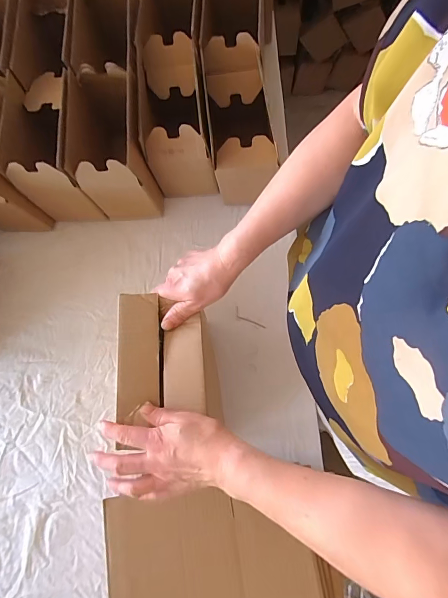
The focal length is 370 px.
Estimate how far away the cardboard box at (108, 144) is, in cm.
67.1
